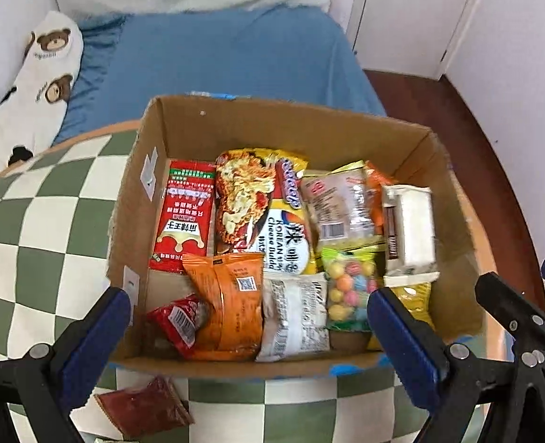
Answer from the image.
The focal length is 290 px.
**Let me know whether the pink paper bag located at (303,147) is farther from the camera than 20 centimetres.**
No pink paper bag in this image

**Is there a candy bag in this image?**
Yes

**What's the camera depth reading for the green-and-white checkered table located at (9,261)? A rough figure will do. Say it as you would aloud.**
Thirty-three centimetres

